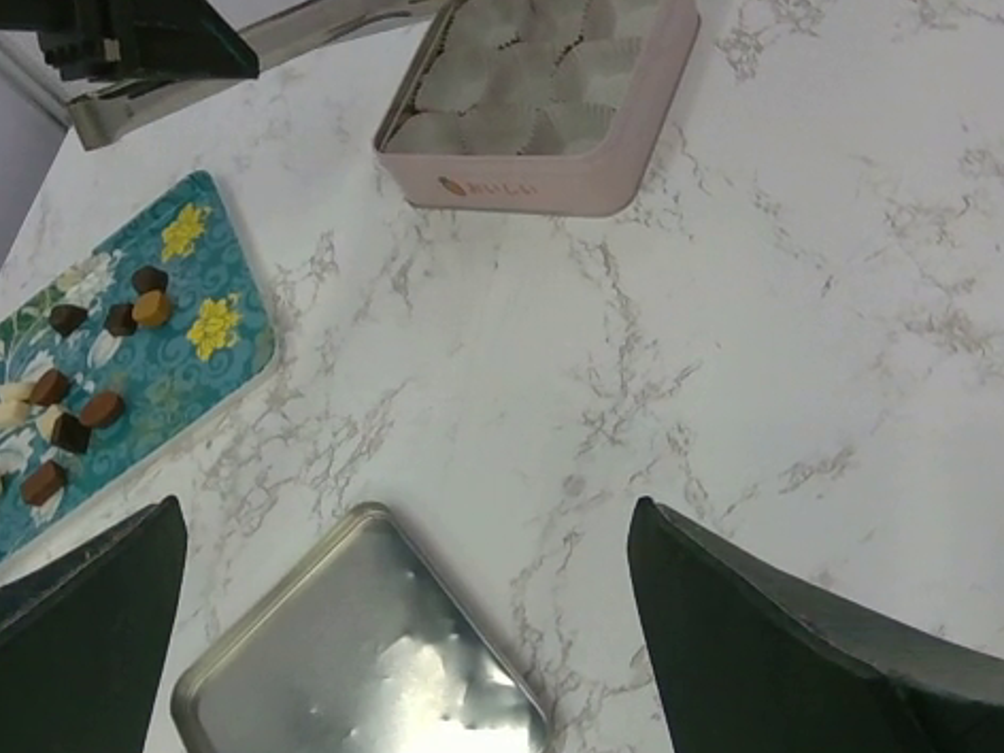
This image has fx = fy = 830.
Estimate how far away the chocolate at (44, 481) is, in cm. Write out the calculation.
Real size ≈ 4.0 cm
Endpoints: (25, 501), (61, 465)
Apparent size = √((61 − 25)² + (501 − 465)²) = 51 px
Distance = focal length × real size / apparent size = 830 × 4.0 / 51 = 65.1 cm
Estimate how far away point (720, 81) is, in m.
0.542
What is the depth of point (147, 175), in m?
0.820
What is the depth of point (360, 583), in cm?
49.6
